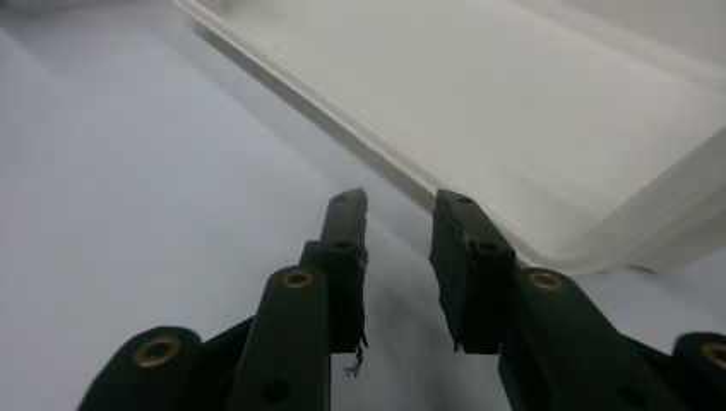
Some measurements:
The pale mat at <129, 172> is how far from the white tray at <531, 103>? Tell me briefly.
Estimated: 7.4 inches.

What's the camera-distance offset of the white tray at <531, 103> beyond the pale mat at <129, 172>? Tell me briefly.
I'd say 1.3 inches.

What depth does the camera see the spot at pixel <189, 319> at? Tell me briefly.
Around 4.7 inches.

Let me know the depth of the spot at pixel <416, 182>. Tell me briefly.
Roughly 6.1 inches.

